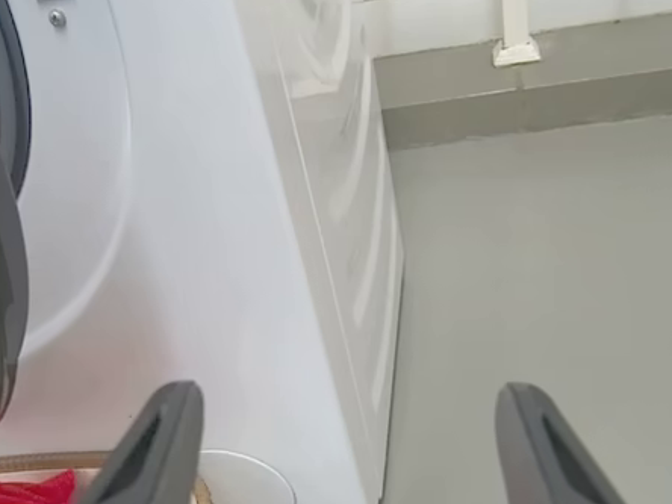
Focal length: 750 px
<question>How far is the surface at <268, 182> from me, looking through this camera? Give it in cm.</question>
<answer>41.9</answer>
<question>closer one? the surface at <500, 359> / the surface at <613, 170></question>
<answer>surface at <500, 359></answer>
<question>From where this photo was taken, how far away is the surface at <669, 150>? Give it in cm.</question>
<answer>107.9</answer>
